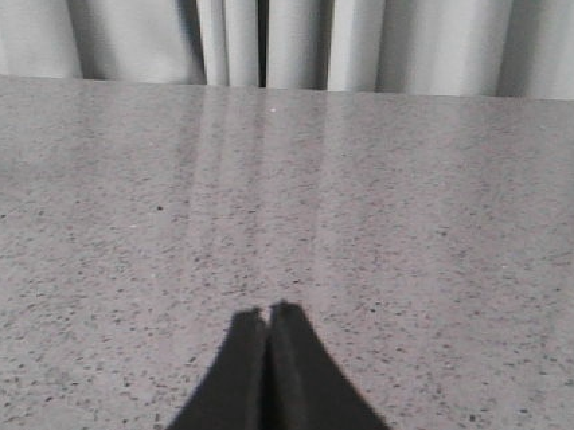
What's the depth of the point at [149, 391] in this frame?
23.7 cm.
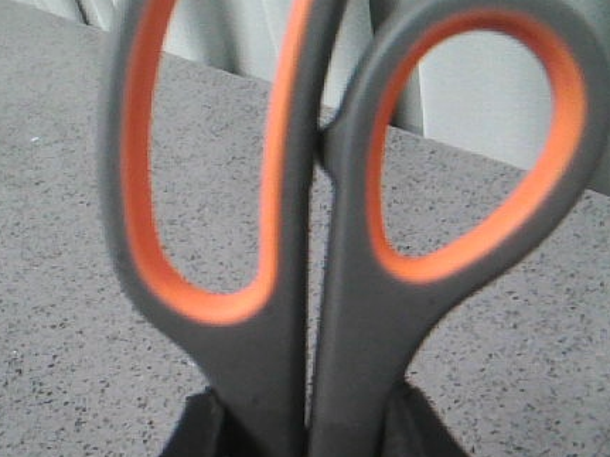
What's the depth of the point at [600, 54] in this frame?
10.0 cm.
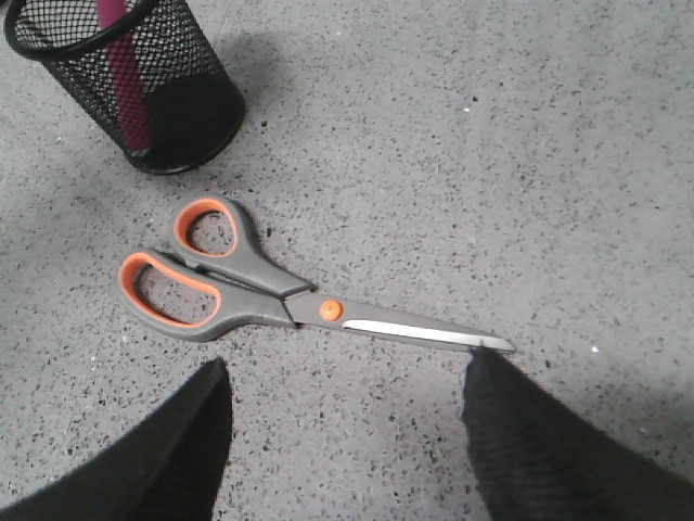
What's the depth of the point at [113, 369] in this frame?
26.4 cm.
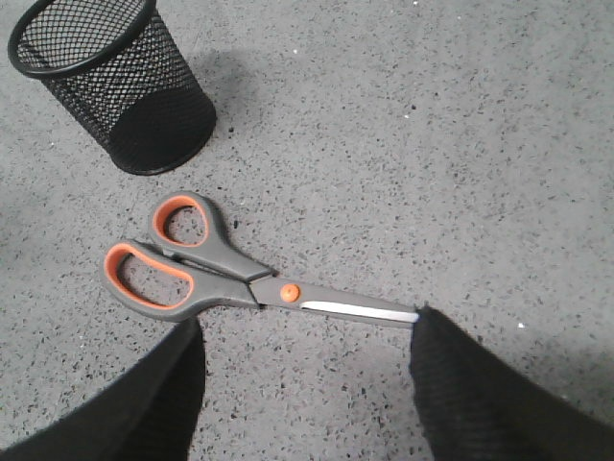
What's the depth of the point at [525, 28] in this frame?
31.7 cm.
